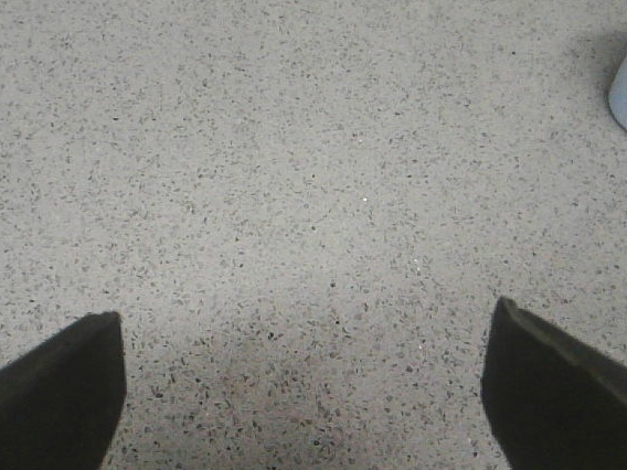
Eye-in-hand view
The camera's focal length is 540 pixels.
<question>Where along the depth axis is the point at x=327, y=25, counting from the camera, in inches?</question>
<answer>13.8 inches</answer>
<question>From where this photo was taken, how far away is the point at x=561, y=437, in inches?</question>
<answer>3.3 inches</answer>
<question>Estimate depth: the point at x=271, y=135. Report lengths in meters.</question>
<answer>0.311 meters</answer>
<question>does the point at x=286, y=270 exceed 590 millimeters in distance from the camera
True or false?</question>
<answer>false</answer>
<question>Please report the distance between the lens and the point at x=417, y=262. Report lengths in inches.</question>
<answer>11.3 inches</answer>
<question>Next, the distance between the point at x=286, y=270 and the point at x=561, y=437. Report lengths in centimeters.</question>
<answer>20.1 centimeters</answer>
